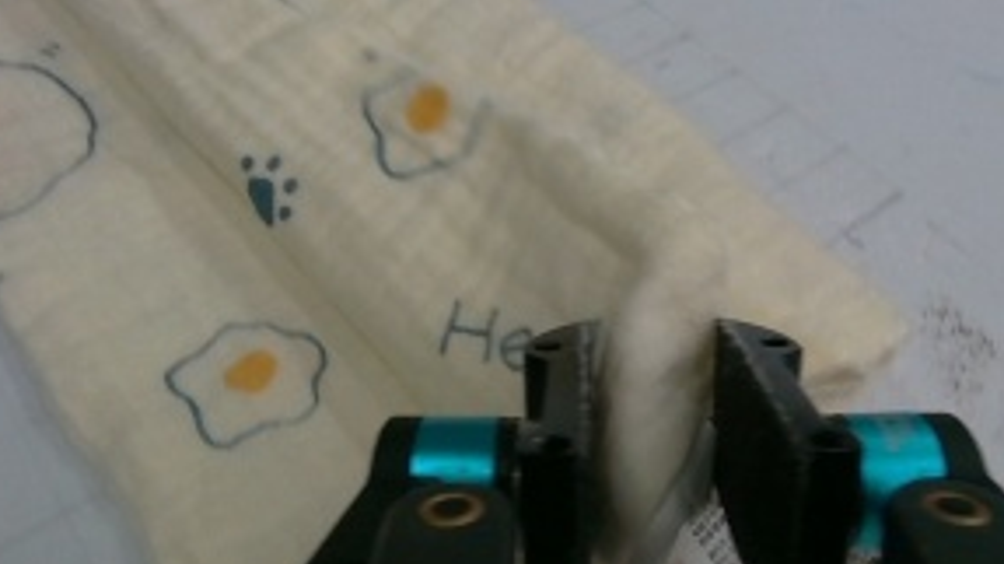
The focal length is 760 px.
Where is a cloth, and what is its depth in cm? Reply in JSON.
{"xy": [302, 169], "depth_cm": 14.6}
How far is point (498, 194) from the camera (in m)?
0.13
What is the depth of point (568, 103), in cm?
19.1
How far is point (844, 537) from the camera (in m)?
0.07
